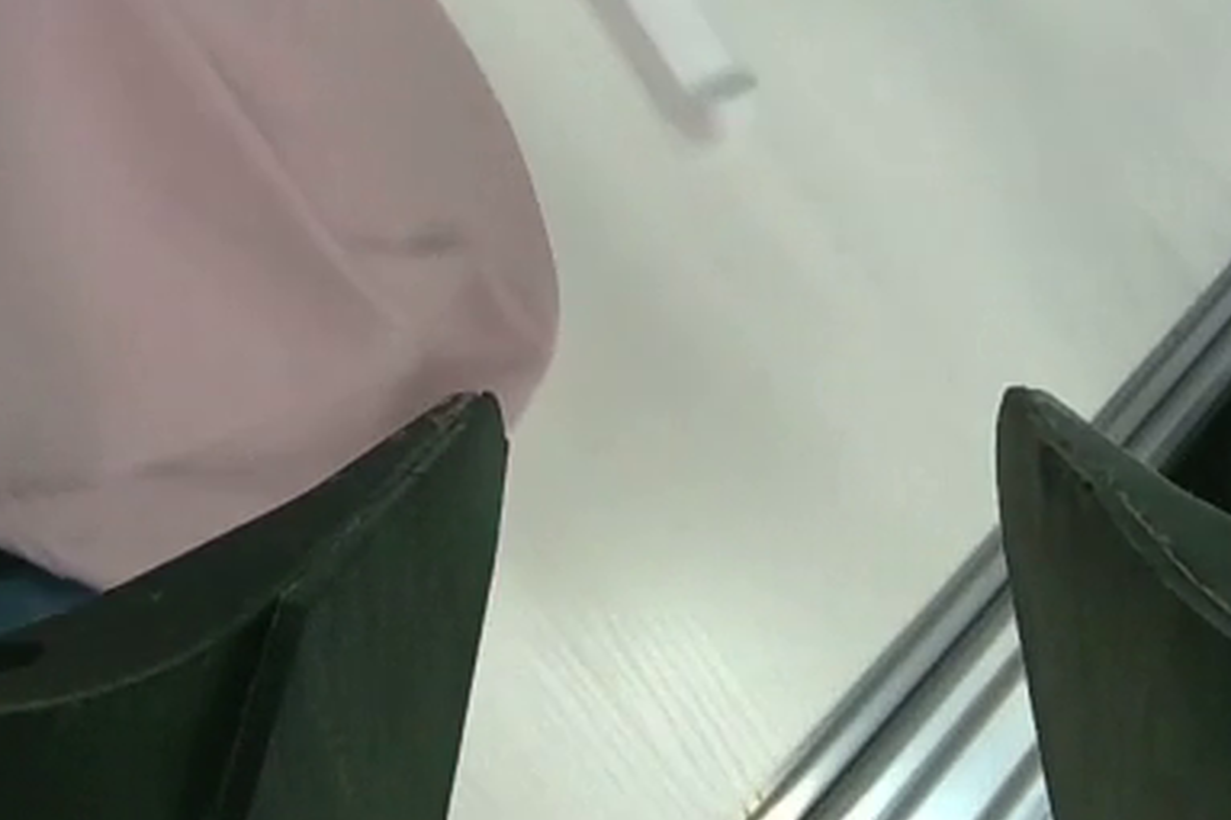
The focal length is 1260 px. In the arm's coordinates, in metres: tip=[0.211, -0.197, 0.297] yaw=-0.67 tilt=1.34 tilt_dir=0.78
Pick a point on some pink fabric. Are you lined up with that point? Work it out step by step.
Pink fabric: at (117, 197)
Going straight down, the gripper lands at: (320, 670)
Gap right in the picture ≈ -0.081 m
Gap up in the picture ≈ 0.105 m
Picture right, in the arm's axes = (cos(yaw), sin(yaw)) = (cos(-0.67), sin(-0.67)) = (0.784, -0.621)
Picture up, in the arm's axes = (-sin(yaw), cos(yaw)) = (0.621, 0.784)
Move = gap right × picture right + gap up × picture up = -0.081 × (0.784, -0.621) + 0.105 × (0.621, 0.784) = (0.002, 0.133) m
Target = tip + move = (0.211, -0.197) + (0.002, 0.133) = (0.213, -0.064) m
Distance to move = √(0.002² + 0.133²) = 0.133 m
Lined up (within 0.02 m)? 0.133 ≥ 0.02, so no
